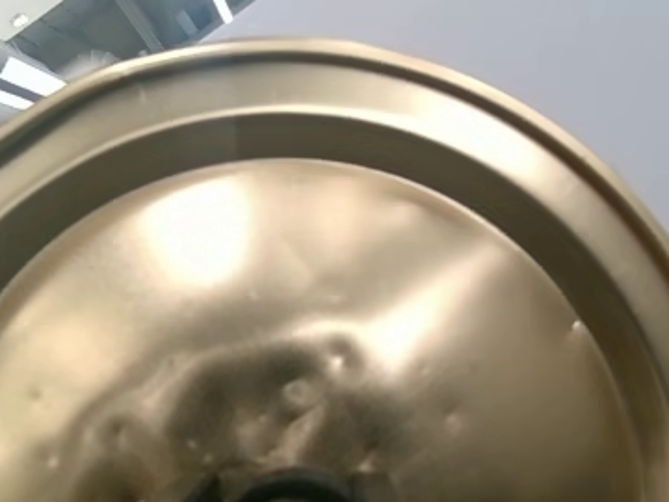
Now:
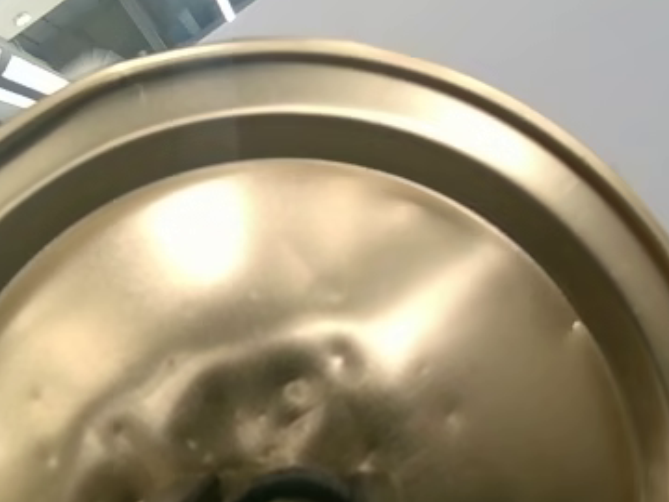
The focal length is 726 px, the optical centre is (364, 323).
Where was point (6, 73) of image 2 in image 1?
[3, 74]
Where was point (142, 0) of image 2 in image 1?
[139, 2]
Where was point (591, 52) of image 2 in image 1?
[590, 52]
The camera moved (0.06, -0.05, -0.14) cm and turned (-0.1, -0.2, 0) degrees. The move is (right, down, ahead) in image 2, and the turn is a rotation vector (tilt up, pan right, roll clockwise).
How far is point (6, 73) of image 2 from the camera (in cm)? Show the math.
Match in image 1: (3, 74)
Lens distortion: small
Without the rotation = (3, 74) rotated by (0.1, 0.2, 0) degrees = (6, 73)
Disparity in x = 6 − 6 = 0 px, too small to triangulate
Estimated depth ≈ 149.6 cm
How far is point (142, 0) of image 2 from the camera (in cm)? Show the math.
Match in image 1: (139, 2)
Lens distortion: small
Without the rotation = (139, 2) rotated by (0.1, 0.2, 0) degrees = (142, 1)
Disparity in y = 1 − 0 = 1 px, too small to triangulate
Estimated depth ≈ 267.0 cm
